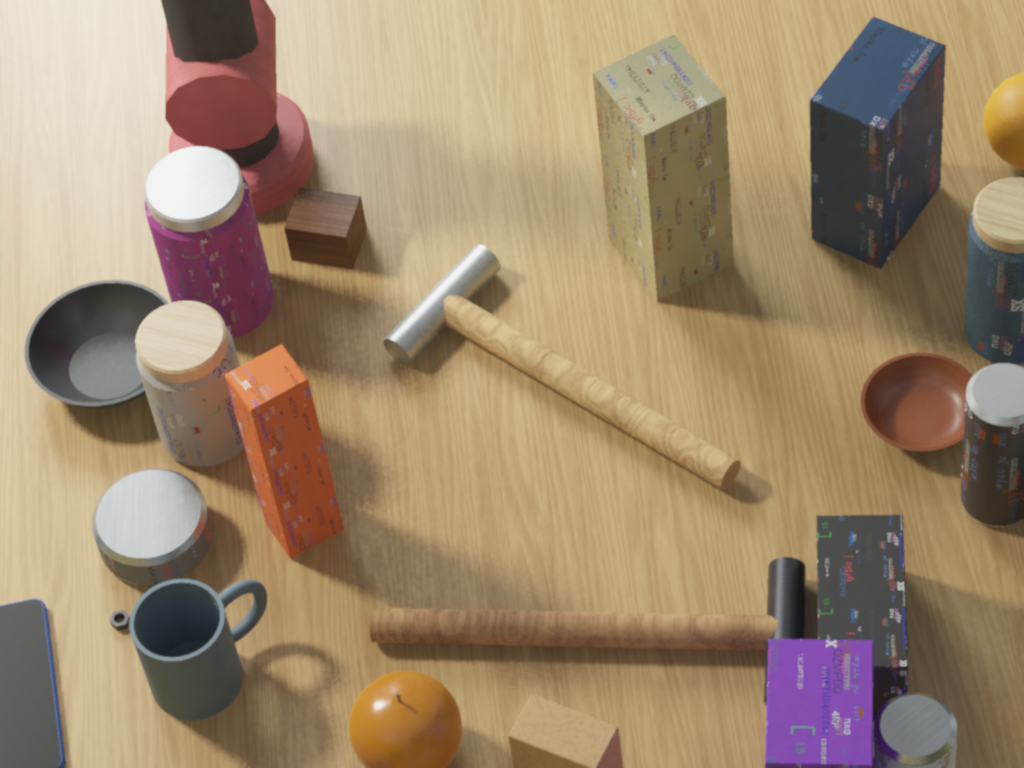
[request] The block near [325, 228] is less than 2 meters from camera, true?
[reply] No.
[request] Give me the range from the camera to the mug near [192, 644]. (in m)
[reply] 2.20 meters.
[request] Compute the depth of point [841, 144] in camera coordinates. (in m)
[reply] 2.26 meters.
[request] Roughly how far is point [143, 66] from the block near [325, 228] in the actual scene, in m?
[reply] 0.28 meters.
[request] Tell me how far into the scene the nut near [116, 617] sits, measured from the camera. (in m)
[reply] 2.22 meters.
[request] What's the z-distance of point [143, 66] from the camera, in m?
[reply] 2.54 meters.
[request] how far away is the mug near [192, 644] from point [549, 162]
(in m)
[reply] 0.51 meters.
